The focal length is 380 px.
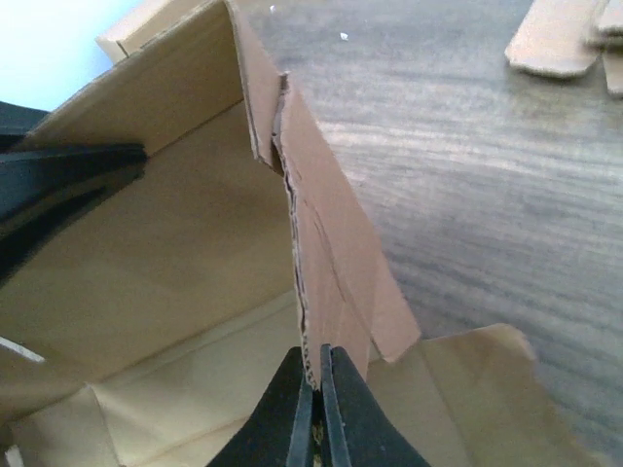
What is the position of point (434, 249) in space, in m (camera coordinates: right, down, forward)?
(0.073, 0.009, 0.220)

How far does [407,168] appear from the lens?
264mm

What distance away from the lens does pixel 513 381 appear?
0.549ft

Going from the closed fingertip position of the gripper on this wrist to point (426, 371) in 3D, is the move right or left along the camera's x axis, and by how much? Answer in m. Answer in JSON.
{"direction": "right", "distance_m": 0.054}

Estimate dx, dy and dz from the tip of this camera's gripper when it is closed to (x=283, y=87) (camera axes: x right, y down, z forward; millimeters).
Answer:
(-9, -74, 8)

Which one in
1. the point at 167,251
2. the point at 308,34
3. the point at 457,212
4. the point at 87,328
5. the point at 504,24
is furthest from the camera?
the point at 308,34

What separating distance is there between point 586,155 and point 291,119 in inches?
8.05

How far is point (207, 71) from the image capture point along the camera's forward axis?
10.3cm

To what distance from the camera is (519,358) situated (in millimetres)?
172

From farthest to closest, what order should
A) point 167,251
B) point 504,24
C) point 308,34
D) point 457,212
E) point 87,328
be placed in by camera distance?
point 308,34 > point 504,24 > point 457,212 > point 87,328 > point 167,251

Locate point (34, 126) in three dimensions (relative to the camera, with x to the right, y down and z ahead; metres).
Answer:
(-0.069, -0.027, 0.094)

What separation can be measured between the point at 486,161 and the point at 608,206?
71 mm

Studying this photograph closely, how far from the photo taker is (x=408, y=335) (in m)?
0.185

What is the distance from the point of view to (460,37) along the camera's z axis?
32.8 centimetres

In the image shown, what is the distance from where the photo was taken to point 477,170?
0.789ft

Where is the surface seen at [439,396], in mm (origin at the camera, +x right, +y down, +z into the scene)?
(60, 75, 173)

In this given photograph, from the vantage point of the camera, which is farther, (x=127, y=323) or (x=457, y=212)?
(x=457, y=212)

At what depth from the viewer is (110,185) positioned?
0.385ft

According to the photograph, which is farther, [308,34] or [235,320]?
[308,34]

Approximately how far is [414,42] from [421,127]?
0.121 m

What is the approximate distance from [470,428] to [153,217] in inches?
6.33

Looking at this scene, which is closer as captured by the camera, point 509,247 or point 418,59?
point 509,247

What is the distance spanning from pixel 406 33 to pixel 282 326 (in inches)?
12.26

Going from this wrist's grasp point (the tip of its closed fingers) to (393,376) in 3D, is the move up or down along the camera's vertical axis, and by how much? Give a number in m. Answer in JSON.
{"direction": "down", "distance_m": 0.034}

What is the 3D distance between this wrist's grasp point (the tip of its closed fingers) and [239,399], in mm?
115

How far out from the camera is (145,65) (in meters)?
0.090

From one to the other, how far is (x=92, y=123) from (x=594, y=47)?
31.3 cm
